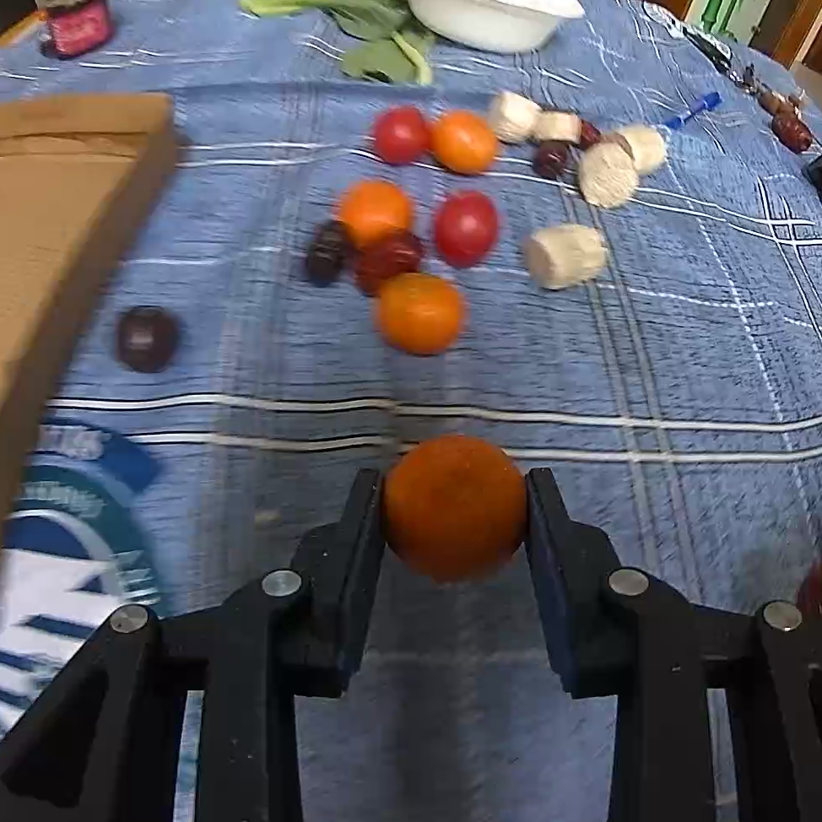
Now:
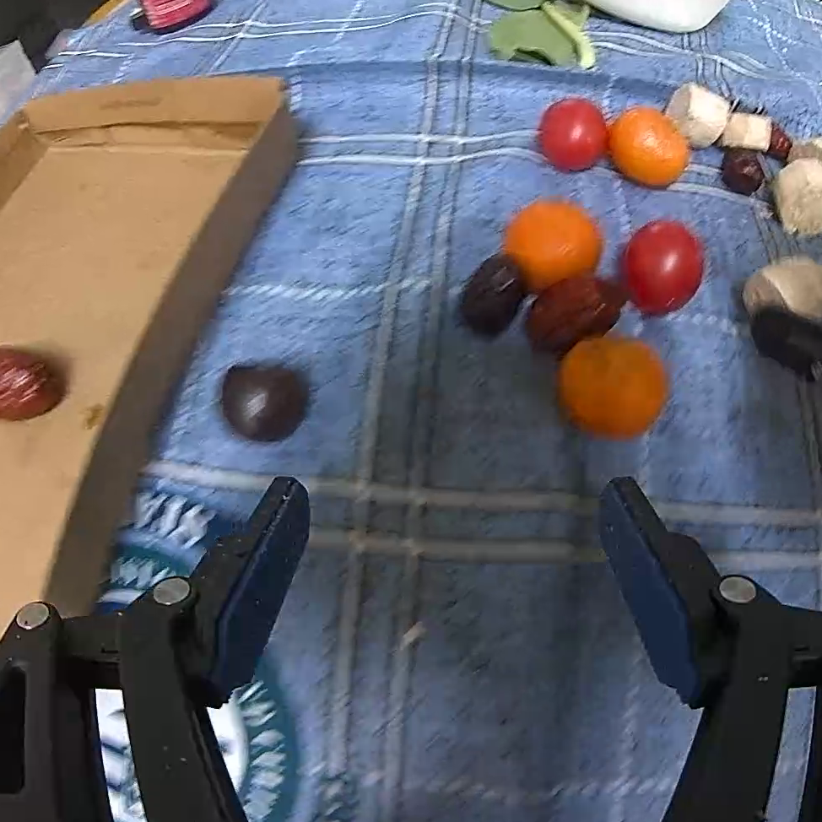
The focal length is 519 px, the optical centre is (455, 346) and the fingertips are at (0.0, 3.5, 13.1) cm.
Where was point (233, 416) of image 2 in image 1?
[121, 356]
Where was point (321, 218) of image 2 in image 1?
[195, 207]
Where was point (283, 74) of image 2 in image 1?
[169, 93]
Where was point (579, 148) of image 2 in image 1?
[404, 146]
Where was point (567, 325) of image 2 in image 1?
[383, 274]
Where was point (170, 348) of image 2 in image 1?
[69, 311]
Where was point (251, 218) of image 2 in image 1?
[138, 209]
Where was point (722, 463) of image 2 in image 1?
[524, 377]
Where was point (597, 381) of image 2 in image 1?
[404, 314]
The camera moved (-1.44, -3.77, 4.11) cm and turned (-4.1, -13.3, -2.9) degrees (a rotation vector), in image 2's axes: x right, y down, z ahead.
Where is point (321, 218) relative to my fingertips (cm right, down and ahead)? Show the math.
In image 1: (195, 207)
Lens distortion: too large to triangulate
Depth by eye ≈ 19.7 cm
Right of the camera ≈ -5.3 cm
Down from the camera ≈ -5.1 cm
Offset = (right, down, depth) - fingertips = (-5.3, -5.1, 19.7) - (0.0, 3.5, 13.1) = (-5.3, -8.6, 6.6) cm
Between the fingers? no
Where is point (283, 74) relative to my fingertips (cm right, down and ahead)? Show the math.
In image 1: (169, 93)
Lens distortion: too large to triangulate
Depth by eye ≈ 22.8 cm
Right of the camera ≈ -8.8 cm
Down from the camera ≈ -13.9 cm
Offset = (right, down, depth) - fingertips = (-8.8, -13.9, 22.8) - (0.0, 3.5, 13.1) = (-8.8, -17.4, 9.7) cm
Between the fingers? no
